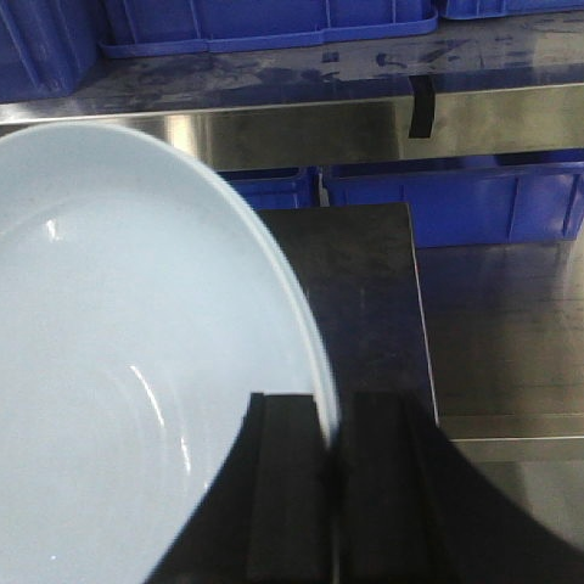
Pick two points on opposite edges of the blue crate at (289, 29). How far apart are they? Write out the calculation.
True span ≈ 31.7 cm
Endpoints: (111, 29), (433, 29)
Span in pixels = 433 - 111 = 322 px
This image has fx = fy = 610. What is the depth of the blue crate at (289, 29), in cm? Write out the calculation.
Depth = focal length · true span / span in pixels = 610 · 31.7 / 322 = 60.1 cm
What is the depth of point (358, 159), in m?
0.519
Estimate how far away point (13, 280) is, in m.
0.185
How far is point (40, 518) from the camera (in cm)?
16.6
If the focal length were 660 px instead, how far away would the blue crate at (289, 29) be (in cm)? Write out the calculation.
Depth = focal length · true span / span in pixels = 660 · 31.7 / 322 = 65.0 cm
